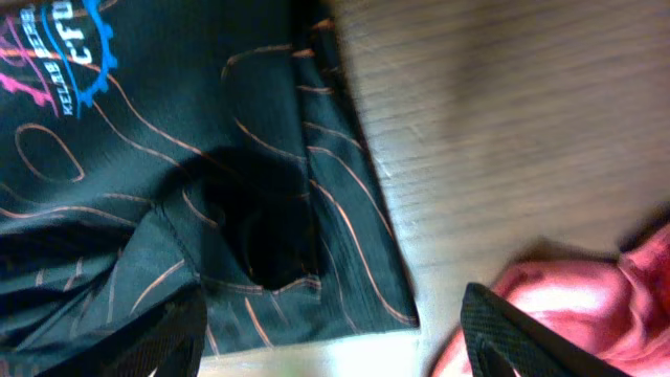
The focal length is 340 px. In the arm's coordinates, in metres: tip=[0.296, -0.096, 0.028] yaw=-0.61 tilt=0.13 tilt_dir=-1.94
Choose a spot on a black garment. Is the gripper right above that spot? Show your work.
Black garment: pixel (186, 177)
Where the gripper would land: (328, 221)
Error right in the picture ≈ -0.049 m
Error up in the picture ≈ 0.021 m
Picture right, in the arm's axes = (cos(yaw), sin(yaw)) = (cos(-0.61), sin(-0.61)) = (0.820, -0.573)
Picture up, in the arm's axes = (-sin(yaw), cos(yaw)) = (0.573, 0.820)
Move = error right × picture right + error up × picture up = -0.049 × (0.820, -0.573) + 0.021 × (0.573, 0.820) = (-0.028, 0.045) m
Goal = tip + move = (0.296, -0.096) + (-0.028, 0.045) = (0.268, -0.051) m
Length of the move = √((-0.028)² + 0.045²) = 0.053 m
Lined up (within 0.02 m)? 0.053 ≥ 0.02, so no
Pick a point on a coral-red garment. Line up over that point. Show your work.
Coral-red garment: pixel (599, 302)
Where the gripper would land: (328, 221)
Error right in the picture ≈ 0.113 m
Error up in the picture ≈ -0.036 m
Picture right, in the arm's axes = (cos(yaw), sin(yaw)) = (cos(-0.61), sin(-0.61)) = (0.820, -0.573)
Picture up, in the arm's axes = (-sin(yaw), cos(yaw)) = (0.573, 0.820)
Move = error right × picture right + error up × picture up = 0.113 × (0.820, -0.573) + (-0.036) × (0.573, 0.820) = (0.072, -0.094) m
Goal = tip + move = (0.296, -0.096) + (0.072, -0.094) = (0.368, -0.190) m
Length of the move = √(0.072² + (-0.094)²) = 0.118 m
Lined up before the move (within 0.02 m)? 0.118 ≥ 0.02, so no
